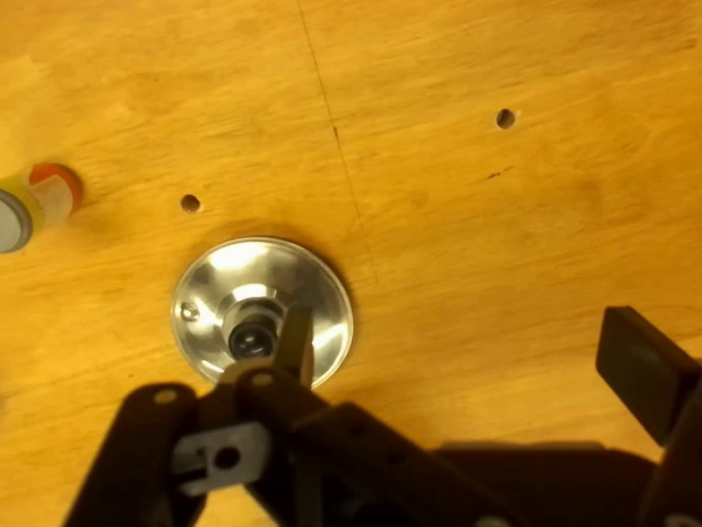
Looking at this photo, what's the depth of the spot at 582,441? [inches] Estimated at 12.5 in.
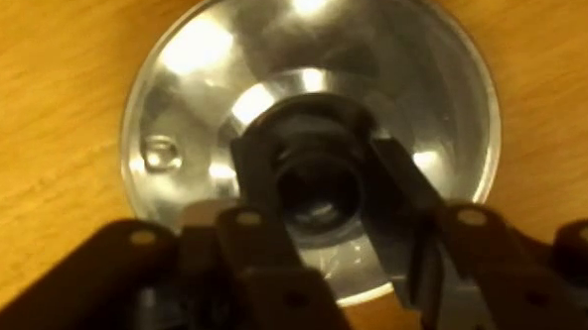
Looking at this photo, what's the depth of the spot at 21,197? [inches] Estimated at 7.9 in.
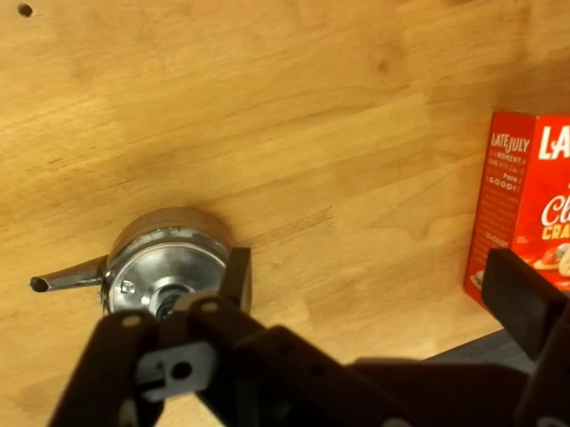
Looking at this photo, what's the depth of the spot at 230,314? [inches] Estimated at 4.4 in.
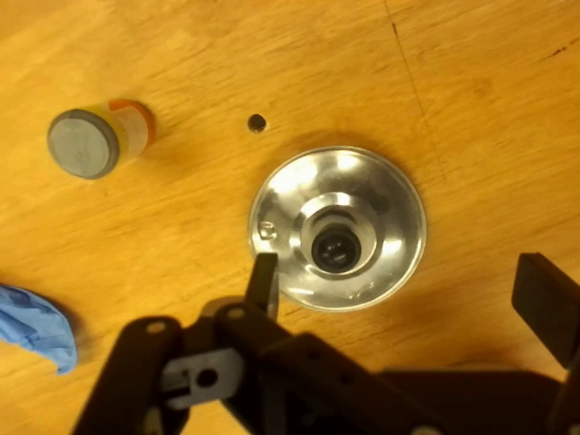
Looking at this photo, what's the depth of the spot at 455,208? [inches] Estimated at 9.3 in.
